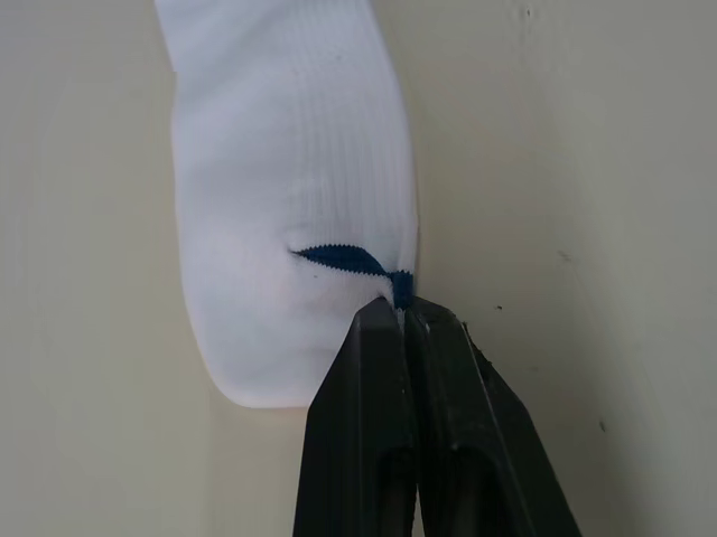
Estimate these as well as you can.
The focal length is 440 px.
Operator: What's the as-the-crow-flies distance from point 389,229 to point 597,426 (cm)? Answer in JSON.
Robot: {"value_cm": 6.3}
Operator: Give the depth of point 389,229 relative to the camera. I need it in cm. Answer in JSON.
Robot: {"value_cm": 10.3}
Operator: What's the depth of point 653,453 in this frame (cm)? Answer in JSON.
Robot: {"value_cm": 9.1}
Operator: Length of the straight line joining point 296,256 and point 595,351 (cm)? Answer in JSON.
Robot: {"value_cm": 7.3}
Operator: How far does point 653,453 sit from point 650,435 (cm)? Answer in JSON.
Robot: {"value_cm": 0.4}
